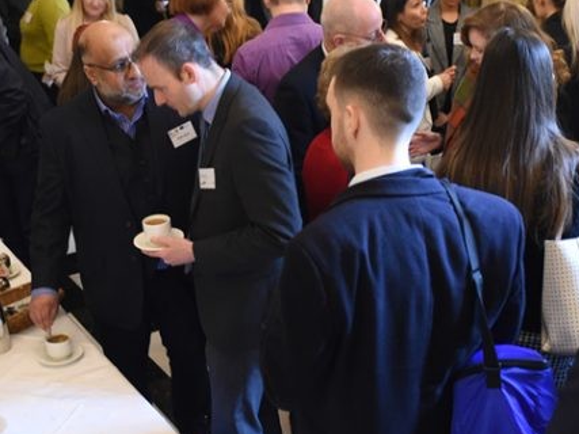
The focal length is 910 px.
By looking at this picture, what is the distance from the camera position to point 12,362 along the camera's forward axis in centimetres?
234

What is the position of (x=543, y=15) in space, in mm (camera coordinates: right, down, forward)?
(1009, -797, 3726)

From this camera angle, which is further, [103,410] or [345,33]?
[345,33]

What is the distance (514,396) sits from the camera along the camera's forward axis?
159cm

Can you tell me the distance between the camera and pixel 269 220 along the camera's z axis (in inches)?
86.6

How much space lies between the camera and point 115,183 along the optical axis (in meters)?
2.51

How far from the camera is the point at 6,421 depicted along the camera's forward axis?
6.64ft

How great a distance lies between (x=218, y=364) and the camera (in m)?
2.44

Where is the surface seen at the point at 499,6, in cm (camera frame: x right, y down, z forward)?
(64, -64, 286)

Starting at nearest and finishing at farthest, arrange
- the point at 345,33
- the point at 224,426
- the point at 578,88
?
the point at 224,426 < the point at 345,33 < the point at 578,88

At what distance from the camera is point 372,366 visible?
158cm

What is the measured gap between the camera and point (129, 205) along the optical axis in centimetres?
254

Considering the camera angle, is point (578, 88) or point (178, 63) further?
point (578, 88)

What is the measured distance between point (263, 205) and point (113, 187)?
530mm

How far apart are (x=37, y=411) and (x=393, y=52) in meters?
1.18

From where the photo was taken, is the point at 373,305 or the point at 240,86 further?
the point at 240,86

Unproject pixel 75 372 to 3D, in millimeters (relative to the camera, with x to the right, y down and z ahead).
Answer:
(-540, 392, 2276)

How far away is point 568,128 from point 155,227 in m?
1.96

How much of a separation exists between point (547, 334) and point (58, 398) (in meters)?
1.14

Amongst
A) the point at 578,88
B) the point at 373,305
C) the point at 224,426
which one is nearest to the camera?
the point at 373,305

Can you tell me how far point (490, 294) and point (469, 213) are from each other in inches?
6.6

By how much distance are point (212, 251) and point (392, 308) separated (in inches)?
29.4

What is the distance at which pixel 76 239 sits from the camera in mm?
2553
